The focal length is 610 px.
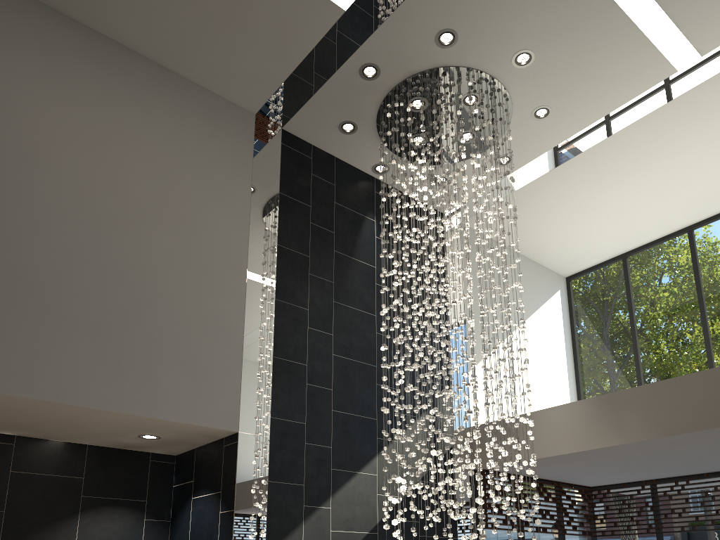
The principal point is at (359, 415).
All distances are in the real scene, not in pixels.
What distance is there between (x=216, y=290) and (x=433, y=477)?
241 centimetres

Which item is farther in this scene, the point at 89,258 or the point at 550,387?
the point at 550,387

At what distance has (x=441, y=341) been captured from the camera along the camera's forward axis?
5.95 metres

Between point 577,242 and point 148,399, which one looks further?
point 577,242

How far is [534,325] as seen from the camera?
26.9 feet

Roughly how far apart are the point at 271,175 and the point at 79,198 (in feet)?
6.20

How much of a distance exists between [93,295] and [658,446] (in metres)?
4.98

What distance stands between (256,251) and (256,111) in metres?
1.44

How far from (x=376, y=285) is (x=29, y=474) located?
3747 mm

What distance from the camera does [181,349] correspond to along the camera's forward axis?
15.9 feet

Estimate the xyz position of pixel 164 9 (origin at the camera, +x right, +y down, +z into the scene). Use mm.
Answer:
(-1529, -3182, 4750)

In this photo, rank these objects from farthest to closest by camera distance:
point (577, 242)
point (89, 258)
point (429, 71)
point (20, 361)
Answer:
point (577, 242) > point (429, 71) > point (89, 258) > point (20, 361)

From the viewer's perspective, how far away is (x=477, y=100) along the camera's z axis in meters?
5.66

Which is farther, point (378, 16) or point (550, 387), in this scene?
point (550, 387)

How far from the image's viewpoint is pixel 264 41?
5030 millimetres

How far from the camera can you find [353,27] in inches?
193

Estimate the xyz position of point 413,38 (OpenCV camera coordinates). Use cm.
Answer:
(44, -311, 500)

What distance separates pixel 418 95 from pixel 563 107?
141 cm

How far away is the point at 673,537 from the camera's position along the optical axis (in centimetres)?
724

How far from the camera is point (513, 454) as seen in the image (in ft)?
21.0

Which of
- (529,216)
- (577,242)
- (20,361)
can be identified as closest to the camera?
(20,361)

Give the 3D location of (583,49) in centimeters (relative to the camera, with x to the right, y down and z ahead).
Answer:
(188, -309, 511)

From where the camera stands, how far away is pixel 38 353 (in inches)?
164
